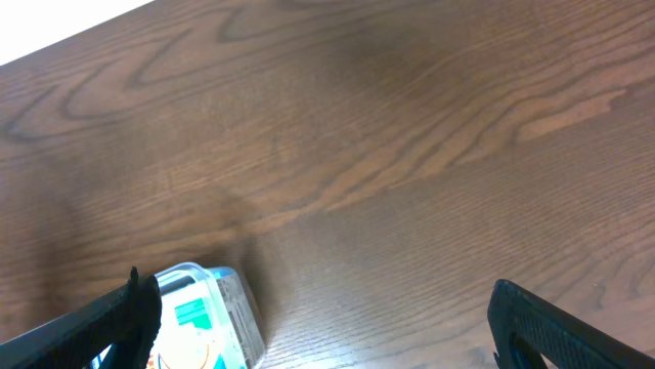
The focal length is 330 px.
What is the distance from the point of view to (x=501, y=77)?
365mm

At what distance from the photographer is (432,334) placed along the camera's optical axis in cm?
33.9

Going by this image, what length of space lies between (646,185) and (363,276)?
0.30 m

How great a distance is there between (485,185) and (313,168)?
0.19 m

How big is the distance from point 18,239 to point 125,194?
0.16 m

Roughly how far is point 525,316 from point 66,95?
55.7cm

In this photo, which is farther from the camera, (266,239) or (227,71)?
(227,71)

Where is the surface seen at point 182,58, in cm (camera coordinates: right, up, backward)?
(-18.2, 15.9, -42.5)

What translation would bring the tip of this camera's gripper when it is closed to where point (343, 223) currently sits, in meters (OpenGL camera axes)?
(0.021, -0.010, -0.272)

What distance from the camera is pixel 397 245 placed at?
35.6 centimetres

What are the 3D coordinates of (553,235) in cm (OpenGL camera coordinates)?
(23.3, -5.3, -33.6)

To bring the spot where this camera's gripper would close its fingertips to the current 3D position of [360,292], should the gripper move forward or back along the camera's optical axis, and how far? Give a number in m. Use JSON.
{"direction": "forward", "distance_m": 0.260}

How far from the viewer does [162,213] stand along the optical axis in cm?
39.9

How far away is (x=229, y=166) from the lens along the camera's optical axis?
0.40 m

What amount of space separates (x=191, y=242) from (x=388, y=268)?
22.7 centimetres

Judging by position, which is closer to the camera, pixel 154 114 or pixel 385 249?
pixel 385 249

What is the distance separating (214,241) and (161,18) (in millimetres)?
304

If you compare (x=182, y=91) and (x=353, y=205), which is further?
(x=182, y=91)

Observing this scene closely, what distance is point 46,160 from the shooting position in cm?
43.2

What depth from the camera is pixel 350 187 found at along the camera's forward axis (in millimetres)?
372

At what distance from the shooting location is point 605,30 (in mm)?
357

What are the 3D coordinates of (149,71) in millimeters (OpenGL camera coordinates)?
(-227, 145, -429)

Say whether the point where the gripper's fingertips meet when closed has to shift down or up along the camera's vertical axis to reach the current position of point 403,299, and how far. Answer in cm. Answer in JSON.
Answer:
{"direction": "down", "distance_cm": 8.7}

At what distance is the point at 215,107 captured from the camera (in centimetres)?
40.8

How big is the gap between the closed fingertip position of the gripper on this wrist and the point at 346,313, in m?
0.28
